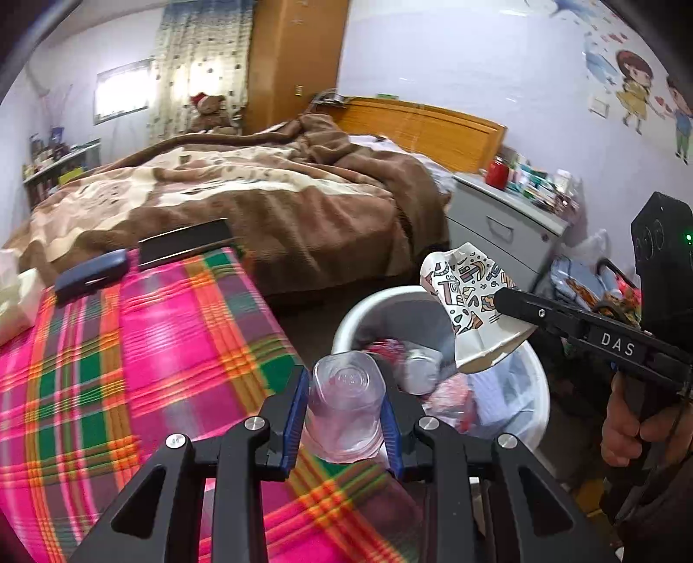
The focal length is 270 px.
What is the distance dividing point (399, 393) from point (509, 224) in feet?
2.64

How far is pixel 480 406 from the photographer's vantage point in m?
0.26

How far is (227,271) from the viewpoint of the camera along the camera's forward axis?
0.32 metres

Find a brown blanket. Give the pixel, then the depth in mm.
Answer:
[260, 189], 614 mm

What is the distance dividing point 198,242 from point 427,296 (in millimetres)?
332

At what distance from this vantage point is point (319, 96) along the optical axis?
1489 mm

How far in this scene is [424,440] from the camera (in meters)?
0.07

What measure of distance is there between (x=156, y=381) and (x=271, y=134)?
1.53m

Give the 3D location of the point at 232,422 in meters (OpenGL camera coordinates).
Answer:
(-0.085, -0.091, -0.178)

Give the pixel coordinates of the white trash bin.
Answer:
[535, 380]

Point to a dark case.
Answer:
(91,274)

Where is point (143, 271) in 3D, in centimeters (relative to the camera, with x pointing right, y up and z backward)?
(-27.7, 4.5, -29.1)

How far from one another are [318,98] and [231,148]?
831 mm

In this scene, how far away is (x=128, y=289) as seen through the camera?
0.26 meters

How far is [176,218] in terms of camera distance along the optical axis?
1.547ft

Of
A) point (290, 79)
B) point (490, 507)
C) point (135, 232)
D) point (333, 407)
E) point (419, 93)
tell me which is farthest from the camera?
point (290, 79)

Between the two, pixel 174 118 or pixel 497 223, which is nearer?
pixel 497 223

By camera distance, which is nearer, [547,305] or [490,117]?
[547,305]

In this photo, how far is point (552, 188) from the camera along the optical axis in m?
0.64

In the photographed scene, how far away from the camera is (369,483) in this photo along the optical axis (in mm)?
158

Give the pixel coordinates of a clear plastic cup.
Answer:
(344, 406)

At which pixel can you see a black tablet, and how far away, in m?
[185,241], 0.342 m

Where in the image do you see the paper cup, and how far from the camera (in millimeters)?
(467, 303), 180 millimeters
